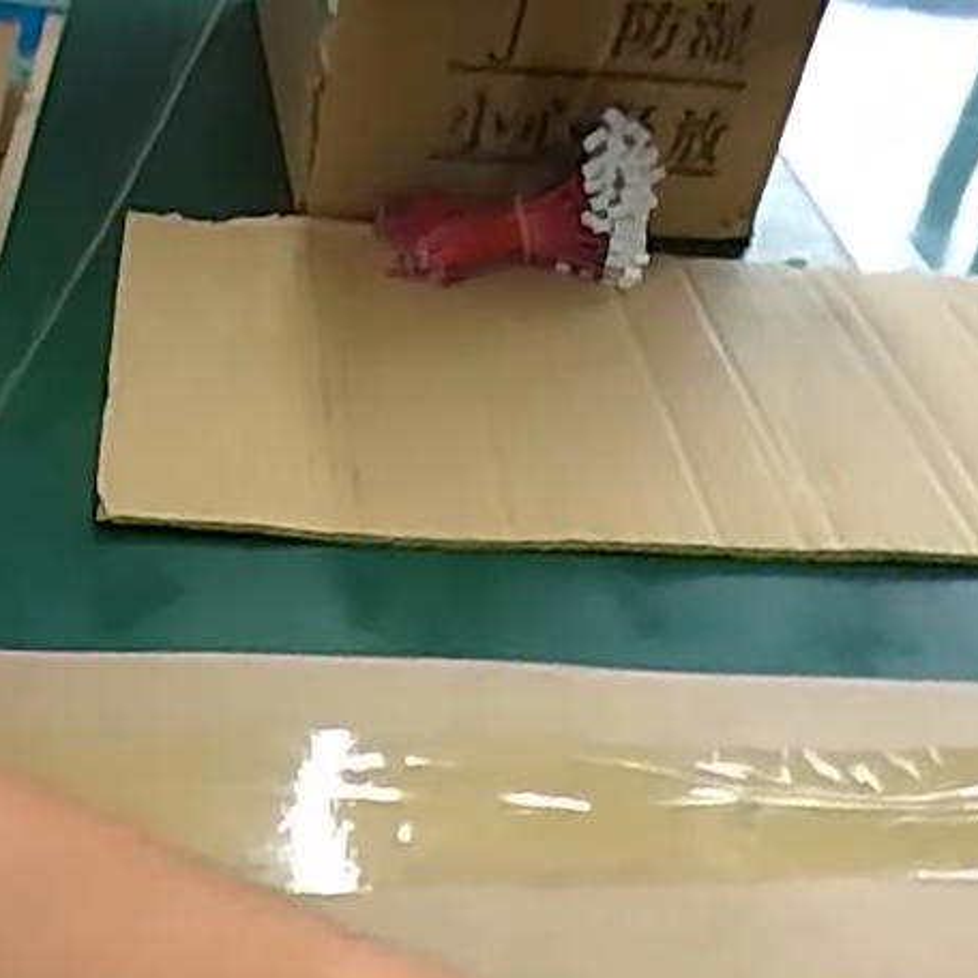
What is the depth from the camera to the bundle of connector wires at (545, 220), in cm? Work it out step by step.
Opposite edges: (395, 270), (660, 155)
True size across the line of sight ~ 12.5 cm
Size in pixels = sqrt((660 - 395)**2 + (270 - 155)**2) = 289 px
Focal length ~ 1430 px
Depth = focal length * true size / size in pixels = 1430 * 12.5 / 289 = 61.9 cm
